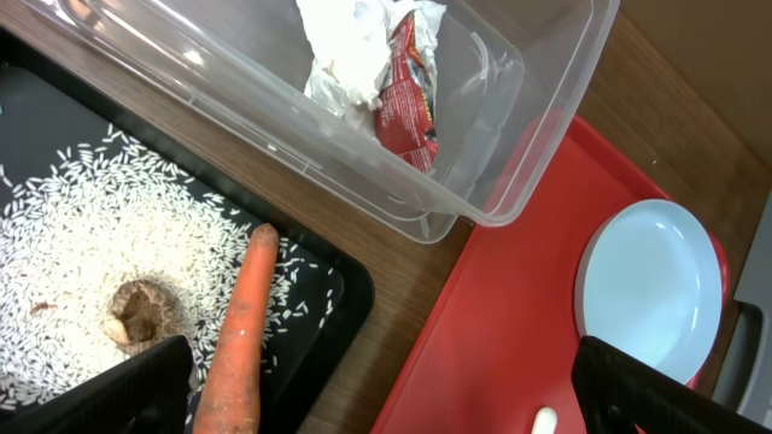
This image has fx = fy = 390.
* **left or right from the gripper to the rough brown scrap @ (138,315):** Left.
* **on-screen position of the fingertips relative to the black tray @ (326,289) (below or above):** Below.
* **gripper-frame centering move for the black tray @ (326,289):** 43 mm to the left, then 97 mm down.
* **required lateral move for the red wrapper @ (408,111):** Right.
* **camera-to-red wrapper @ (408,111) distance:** 245 mm.
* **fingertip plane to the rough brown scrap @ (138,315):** 101 mm.
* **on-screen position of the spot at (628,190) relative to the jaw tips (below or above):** Above.
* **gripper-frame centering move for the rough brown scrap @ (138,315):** 139 mm to the left, then 73 mm down.
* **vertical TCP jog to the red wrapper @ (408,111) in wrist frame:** 24 mm up.
